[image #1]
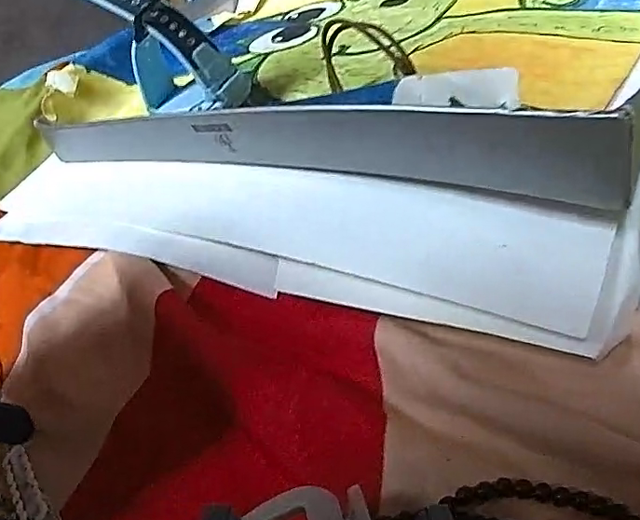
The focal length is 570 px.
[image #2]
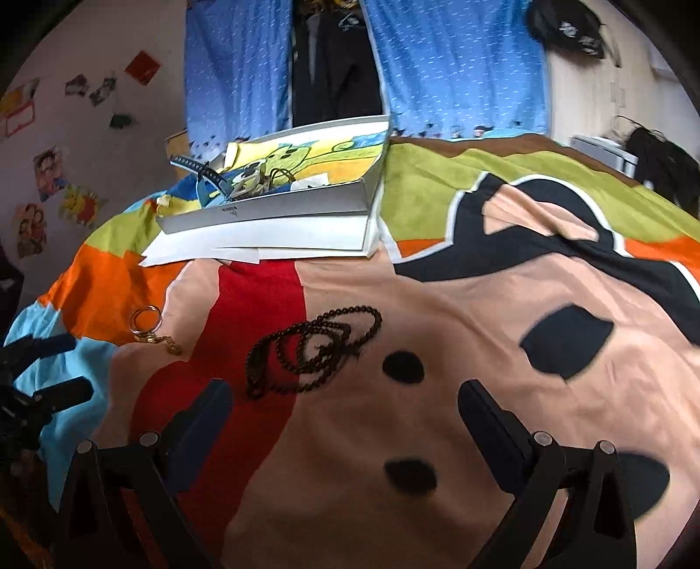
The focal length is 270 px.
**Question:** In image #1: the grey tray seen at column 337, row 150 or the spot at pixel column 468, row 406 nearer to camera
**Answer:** spot at pixel column 468, row 406

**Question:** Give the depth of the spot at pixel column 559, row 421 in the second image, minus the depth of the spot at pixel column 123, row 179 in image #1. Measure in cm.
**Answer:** -16.9

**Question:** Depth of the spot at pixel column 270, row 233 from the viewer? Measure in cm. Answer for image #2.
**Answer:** 28.6

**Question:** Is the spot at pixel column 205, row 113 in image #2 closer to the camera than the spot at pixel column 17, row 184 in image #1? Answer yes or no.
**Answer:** no

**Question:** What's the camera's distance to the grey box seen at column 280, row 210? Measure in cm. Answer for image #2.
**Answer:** 27.8

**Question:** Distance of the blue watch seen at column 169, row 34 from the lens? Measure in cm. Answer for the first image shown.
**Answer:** 24.8

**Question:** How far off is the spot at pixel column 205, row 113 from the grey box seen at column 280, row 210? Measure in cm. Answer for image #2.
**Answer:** 123.6

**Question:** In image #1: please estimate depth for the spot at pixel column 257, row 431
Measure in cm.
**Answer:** 18.3

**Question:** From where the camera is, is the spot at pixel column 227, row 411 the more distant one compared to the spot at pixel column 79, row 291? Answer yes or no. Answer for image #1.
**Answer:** no

